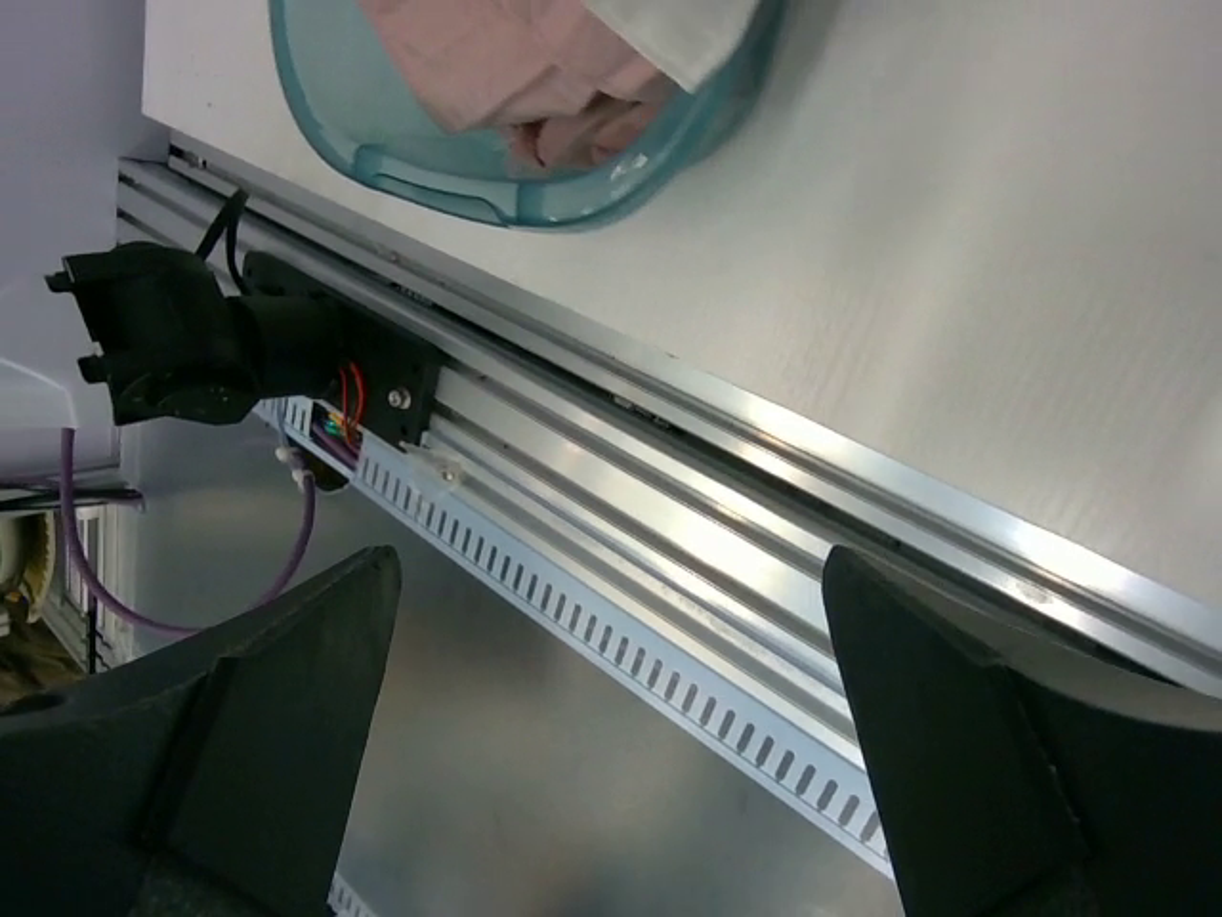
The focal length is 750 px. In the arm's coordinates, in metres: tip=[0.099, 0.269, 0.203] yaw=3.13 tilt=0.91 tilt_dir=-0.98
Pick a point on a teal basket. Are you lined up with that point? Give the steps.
Teal basket: at (354, 106)
Going straight down, the gripper lands at: (897, 451)
Offset right in the image ≈ -0.229 m
Offset up in the image ≈ 0.155 m
Image right, in the arm's axes = (cos(yaw), sin(yaw)) = (cos(3.13), sin(3.13)) = (-1.000, 0.012)
Image up, in the arm's axes = (-sin(yaw), cos(yaw)) = (-0.012, -1.000)
Move = offset right × image right + offset up × image up = -0.229 × (-1.000, 0.012) + 0.155 × (-0.012, -1.000) = (0.227, -0.158) m
Target = tip + move = (0.099, 0.269) + (0.227, -0.158) = (0.326, 0.111) m
Length of the move = √(0.227² + (-0.158)²) = 0.277 m
Lined up (within 0.02 m)? 0.277 ≥ 0.02, so no
